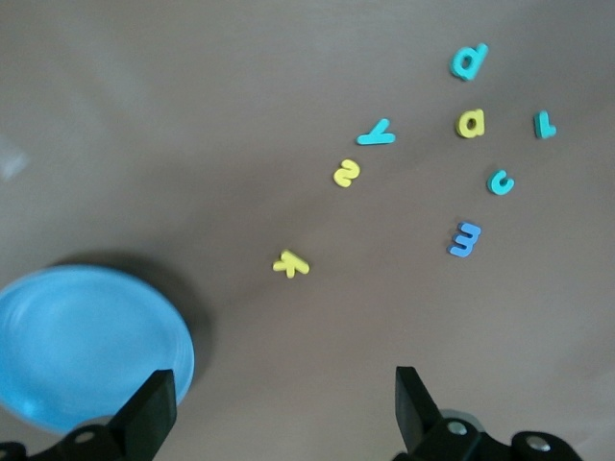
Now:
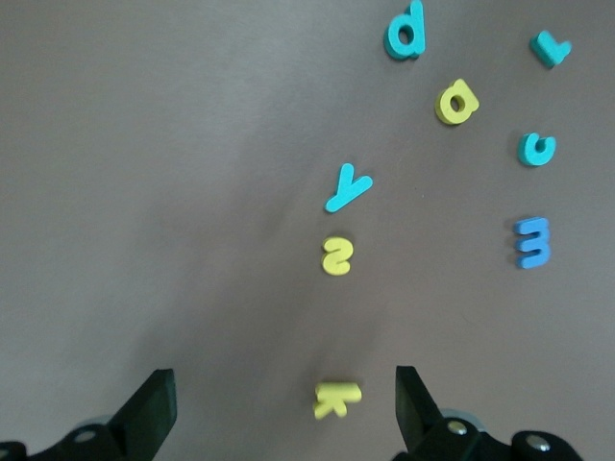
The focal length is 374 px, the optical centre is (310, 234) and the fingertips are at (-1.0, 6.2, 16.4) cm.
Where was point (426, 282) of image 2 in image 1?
[387, 224]
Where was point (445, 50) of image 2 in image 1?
[483, 87]
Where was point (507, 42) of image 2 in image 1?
[522, 105]
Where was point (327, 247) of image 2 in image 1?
[344, 163]
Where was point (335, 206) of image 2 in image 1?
[363, 141]
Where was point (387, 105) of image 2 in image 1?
[430, 98]
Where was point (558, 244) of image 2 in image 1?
[479, 249]
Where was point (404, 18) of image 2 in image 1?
[471, 51]
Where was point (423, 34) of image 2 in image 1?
[477, 68]
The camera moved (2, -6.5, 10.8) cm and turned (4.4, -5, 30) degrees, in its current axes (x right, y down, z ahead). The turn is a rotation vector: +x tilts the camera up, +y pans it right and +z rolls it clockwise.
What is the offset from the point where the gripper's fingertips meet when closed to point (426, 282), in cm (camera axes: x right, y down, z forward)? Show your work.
Same point in image 1: (387, 224)
Lens distortion: small
Corrected for the turn = (387, 224) rotated by (-4.4, 5, -30) degrees = (412, 205)
Parallax in y = 205 - 282 = -77 px
Pixels from centre = 205 - 234 = -29 px
Depth = (focal length × move down - pixels from centre × move ahead) / parallax = (374 × (-6.5) - (-29) × 10.8) / (-77) = (-2431 - (-313.2)) / (-77) = -2117.8 / (-77) = 27.5 cm
Right of the camera = (x - centre x) × depth / focal length = (426 - 310) × 27.5 / 374 = 8.5 cm
Down from the camera = (y - centre y) × depth / focal length = (282 - 234) × 27.5 / 374 = 3.5 cm
Offset = (right, down, depth) - fingertips = (8.5, 3.5, 27.5) - (-1.0, 6.2, 16.4) = (9.5, -2.7, 11.1) cm
Between the fingers? no
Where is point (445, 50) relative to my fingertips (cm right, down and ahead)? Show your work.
Same point in image 1: (483, 87)
Lens distortion: small
Corrected for the turn = (483, 87) rotated by (-4.4, 5, -30) degrees = (425, 40)
Parallax in x = 425 - 445 = -20 px
Pixels from centre = 425 - 310 = 115 px
Depth = (focal length × move right - pixels from centre × move ahead) / parallax = (374 × 2 - 115 × 10.8) / (-20) = (748 - 1242) / (-20) = -494 / (-20) = 24.7 cm
Right of the camera ≈ 9.0 cm
Down from the camera ≈ -12.3 cm
Offset = (right, down, depth) - fingertips = (9.0, -12.3, 24.7) - (-1.0, 6.2, 16.4) = (10.0, -18.5, 8.3) cm
Between the fingers? no
